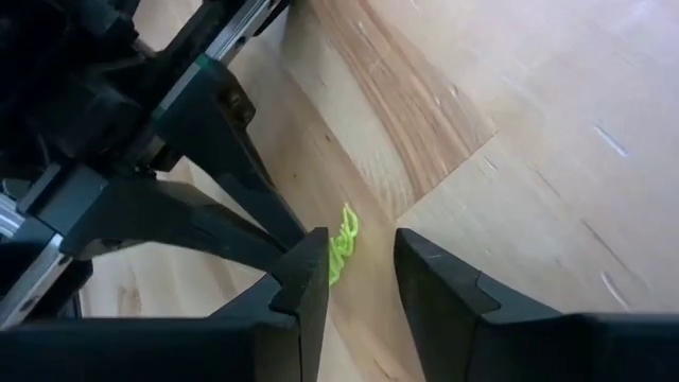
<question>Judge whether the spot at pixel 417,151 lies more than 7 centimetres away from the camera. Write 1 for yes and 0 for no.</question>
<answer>1</answer>
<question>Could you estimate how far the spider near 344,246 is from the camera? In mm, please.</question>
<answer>126 millimetres</answer>
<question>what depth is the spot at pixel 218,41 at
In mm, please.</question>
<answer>122 millimetres</answer>
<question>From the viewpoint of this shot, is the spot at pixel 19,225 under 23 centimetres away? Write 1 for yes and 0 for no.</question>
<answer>1</answer>
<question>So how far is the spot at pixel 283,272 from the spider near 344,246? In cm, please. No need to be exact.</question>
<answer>5 centimetres</answer>
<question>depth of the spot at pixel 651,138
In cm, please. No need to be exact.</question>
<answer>8 centimetres</answer>
